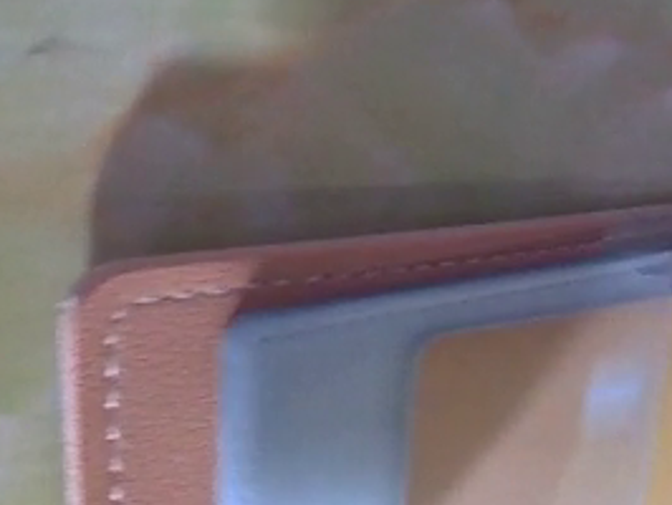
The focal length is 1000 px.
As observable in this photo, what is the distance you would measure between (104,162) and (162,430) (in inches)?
0.93

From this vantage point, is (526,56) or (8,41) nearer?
(8,41)

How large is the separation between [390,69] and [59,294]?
1.42 inches

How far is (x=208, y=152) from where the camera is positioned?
0.087m

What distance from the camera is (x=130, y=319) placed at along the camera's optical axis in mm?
84

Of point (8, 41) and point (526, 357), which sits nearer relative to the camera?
point (8, 41)

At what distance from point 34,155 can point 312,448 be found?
0.035 meters

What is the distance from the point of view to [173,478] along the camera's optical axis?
88 mm

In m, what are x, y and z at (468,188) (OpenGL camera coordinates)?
(0.014, 0.006, -0.103)

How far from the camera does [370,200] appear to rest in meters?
0.097

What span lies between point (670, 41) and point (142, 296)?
66mm

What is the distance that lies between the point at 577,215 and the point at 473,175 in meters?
0.016

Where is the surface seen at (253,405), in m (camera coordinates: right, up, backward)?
(-0.007, -0.013, -0.086)

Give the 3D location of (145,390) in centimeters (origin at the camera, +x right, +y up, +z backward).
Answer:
(-1.6, -1.2, -8.6)

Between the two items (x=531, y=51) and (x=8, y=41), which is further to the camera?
(x=531, y=51)

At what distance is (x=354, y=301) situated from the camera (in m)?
0.090

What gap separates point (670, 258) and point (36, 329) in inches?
2.72

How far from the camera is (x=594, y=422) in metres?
0.108

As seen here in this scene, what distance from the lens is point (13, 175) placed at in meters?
0.079

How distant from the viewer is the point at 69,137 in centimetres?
8.0

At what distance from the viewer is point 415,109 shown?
0.097m
